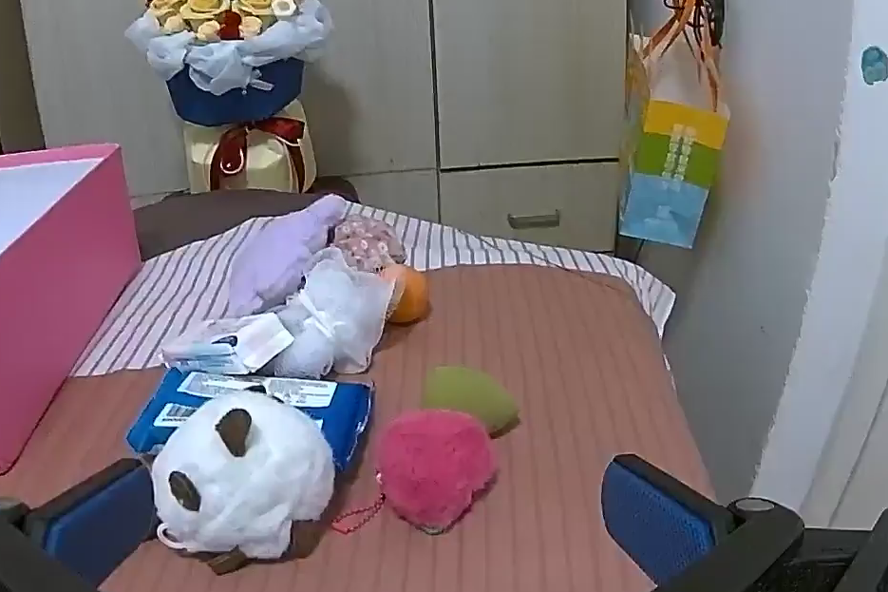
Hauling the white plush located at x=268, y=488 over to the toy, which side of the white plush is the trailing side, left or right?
left
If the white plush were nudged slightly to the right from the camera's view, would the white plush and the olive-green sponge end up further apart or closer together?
closer together
